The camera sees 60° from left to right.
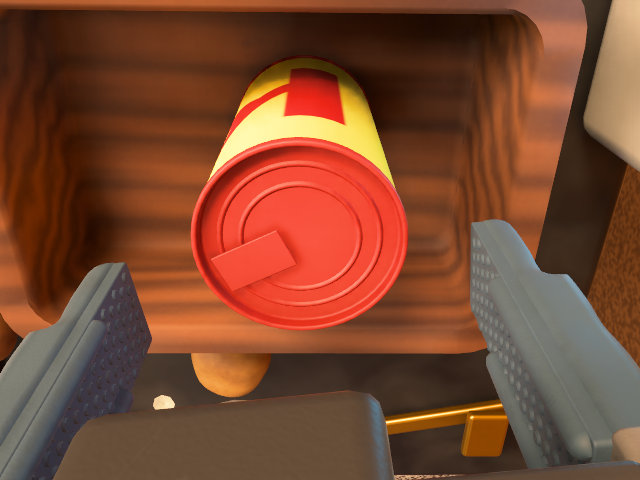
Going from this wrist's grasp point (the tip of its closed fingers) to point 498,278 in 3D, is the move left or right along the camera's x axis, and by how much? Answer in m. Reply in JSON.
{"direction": "right", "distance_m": 0.045}

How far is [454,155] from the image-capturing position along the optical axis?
28.9 centimetres

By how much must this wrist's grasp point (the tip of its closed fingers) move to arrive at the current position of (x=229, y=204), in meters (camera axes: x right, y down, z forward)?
(-0.023, -0.023, 0.010)

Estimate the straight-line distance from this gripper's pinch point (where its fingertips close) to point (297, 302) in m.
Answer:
0.03

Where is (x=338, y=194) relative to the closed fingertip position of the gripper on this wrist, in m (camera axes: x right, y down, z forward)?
(0.011, -0.026, 0.009)

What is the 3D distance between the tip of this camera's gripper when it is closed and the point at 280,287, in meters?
0.03

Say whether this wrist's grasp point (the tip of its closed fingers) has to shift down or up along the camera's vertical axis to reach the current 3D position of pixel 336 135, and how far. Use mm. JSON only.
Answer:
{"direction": "up", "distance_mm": 44}

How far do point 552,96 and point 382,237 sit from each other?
0.09 m

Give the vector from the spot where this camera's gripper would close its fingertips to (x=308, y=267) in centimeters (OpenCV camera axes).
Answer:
(0.1, -0.4, 2.2)

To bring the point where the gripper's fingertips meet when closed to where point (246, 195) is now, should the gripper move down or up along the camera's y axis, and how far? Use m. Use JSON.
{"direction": "up", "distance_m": 0.026}

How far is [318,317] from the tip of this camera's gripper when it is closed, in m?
0.04

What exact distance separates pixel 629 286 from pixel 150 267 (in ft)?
3.42

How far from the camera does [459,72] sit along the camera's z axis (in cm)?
26.8

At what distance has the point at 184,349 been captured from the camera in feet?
0.85

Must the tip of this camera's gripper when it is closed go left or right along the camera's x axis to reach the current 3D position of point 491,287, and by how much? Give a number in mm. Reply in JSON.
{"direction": "right", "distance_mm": 44}

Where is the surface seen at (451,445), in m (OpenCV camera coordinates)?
(0.098, 0.153, 0.409)

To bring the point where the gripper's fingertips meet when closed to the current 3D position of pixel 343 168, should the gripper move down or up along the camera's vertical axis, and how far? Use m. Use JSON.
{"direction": "up", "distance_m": 0.034}

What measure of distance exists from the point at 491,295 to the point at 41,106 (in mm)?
222

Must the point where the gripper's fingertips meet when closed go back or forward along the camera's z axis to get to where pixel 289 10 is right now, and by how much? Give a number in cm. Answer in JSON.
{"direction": "forward", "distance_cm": 3.1}

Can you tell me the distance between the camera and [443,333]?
0.839 feet
